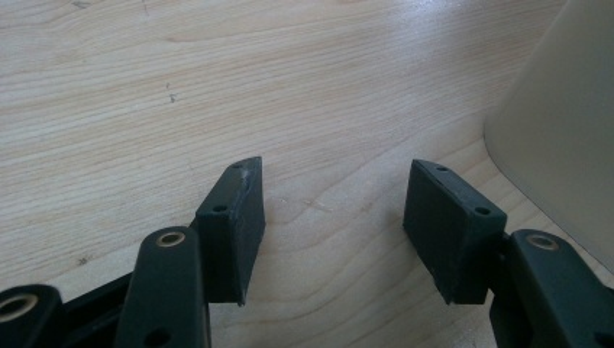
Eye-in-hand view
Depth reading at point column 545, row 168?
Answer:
10.7 cm.
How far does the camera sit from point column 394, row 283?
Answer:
9.9 cm.
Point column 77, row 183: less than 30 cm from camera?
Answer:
Yep.
